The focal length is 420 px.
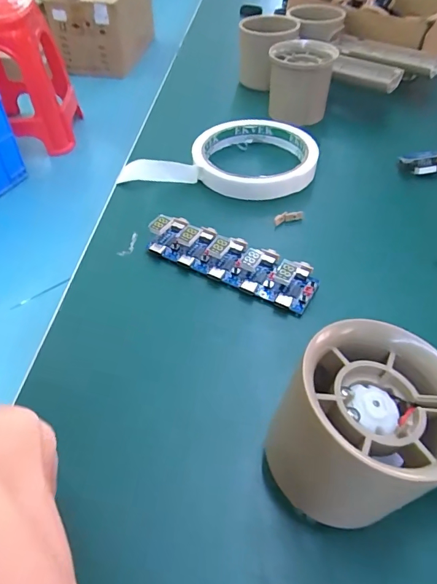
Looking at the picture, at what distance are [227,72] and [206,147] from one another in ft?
2.384

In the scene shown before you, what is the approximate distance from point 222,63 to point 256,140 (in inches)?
27.94

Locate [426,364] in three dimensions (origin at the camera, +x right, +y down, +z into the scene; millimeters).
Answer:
(74, 26, 151)

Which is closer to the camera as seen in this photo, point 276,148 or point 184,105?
point 276,148

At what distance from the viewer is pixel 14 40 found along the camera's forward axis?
1303 millimetres

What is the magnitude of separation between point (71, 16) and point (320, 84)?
185.1cm

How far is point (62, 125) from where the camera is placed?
1510 mm

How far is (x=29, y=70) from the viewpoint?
4.530ft

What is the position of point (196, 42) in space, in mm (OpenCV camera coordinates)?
(-51, -560, 955)

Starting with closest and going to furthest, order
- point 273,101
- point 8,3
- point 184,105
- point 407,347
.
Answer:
1. point 407,347
2. point 273,101
3. point 184,105
4. point 8,3

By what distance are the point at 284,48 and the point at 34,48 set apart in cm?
131.6

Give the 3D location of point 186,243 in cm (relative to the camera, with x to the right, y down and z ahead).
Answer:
(-2.0, -3.0, 26.1)

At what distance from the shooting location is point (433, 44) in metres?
0.454

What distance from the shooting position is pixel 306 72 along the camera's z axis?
34.5 cm

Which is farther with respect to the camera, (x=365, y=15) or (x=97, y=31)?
(x=97, y=31)

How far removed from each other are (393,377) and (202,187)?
0.214m

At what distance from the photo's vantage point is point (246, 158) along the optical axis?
1.199 ft

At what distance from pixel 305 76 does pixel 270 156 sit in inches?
2.75

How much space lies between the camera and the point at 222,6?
81.7 cm

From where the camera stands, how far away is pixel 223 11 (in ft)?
2.708

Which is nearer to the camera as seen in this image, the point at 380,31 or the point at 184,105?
the point at 380,31

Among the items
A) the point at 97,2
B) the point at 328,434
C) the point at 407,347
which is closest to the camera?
the point at 328,434

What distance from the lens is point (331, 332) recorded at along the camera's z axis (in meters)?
0.156
